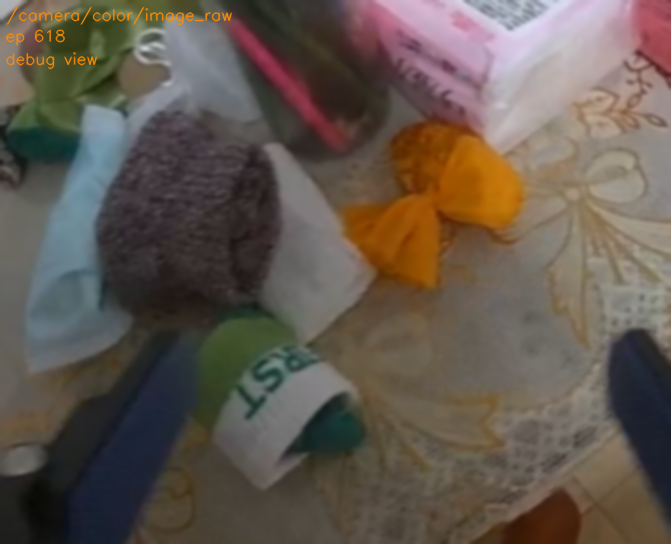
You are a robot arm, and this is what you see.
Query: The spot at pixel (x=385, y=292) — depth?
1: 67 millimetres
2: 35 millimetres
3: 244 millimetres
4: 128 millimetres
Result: 3
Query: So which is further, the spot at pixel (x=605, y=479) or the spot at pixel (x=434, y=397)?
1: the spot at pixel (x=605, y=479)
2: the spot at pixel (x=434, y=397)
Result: 1
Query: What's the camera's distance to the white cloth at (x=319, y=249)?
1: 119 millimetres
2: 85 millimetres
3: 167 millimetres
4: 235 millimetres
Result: 4
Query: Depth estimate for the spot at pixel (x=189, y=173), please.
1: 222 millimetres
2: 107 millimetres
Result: 1
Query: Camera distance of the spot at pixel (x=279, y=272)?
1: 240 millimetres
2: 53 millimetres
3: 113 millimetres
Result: 1
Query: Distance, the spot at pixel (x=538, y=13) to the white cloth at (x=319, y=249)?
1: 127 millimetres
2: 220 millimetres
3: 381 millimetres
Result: 1
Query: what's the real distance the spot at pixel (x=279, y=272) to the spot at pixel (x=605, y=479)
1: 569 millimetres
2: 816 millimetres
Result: 2
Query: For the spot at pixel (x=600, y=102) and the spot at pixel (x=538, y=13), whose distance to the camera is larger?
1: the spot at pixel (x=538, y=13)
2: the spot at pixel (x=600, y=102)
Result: 2
